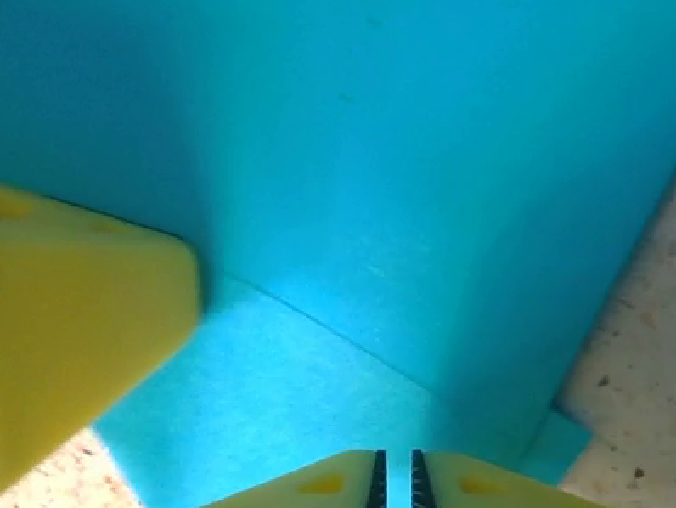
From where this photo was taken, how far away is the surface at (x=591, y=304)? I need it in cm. 8.7 centimetres
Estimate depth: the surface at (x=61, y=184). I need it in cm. 10.9 centimetres
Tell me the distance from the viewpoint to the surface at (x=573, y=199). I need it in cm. 8.4 centimetres
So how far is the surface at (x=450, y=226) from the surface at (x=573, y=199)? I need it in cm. 1.7 centimetres
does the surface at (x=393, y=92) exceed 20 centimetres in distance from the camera no
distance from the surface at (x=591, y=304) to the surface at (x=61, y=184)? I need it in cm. 8.3 centimetres
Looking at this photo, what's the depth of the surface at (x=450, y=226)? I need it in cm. 9.1 centimetres
